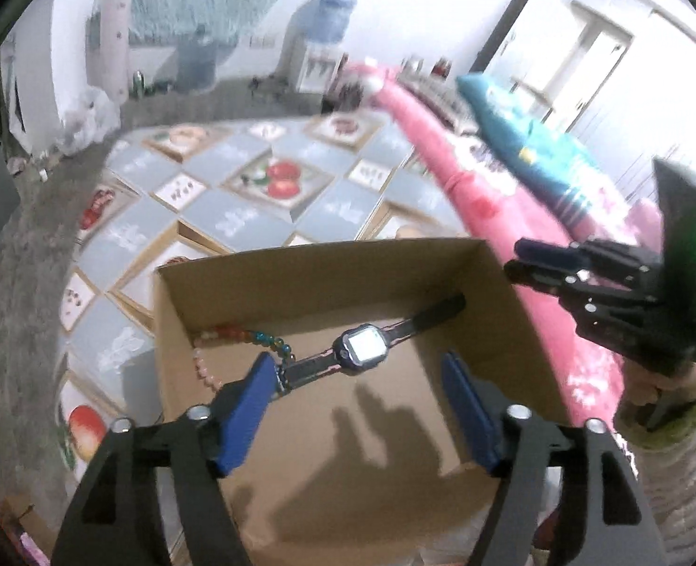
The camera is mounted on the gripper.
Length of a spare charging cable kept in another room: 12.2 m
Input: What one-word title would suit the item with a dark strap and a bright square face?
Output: Watch
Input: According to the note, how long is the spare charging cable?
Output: The spare charging cable is 12.2 m long.
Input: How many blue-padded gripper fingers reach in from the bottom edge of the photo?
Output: Two fingers
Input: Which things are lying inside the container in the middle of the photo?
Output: A watch and a beaded bracelet
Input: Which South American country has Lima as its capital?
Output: Lima is the capital of Peru.
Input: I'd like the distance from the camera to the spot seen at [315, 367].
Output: approximately 10.3 inches
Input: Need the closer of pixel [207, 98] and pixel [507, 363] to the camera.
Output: pixel [507, 363]
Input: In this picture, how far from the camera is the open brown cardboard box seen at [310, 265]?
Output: approximately 8.8 inches
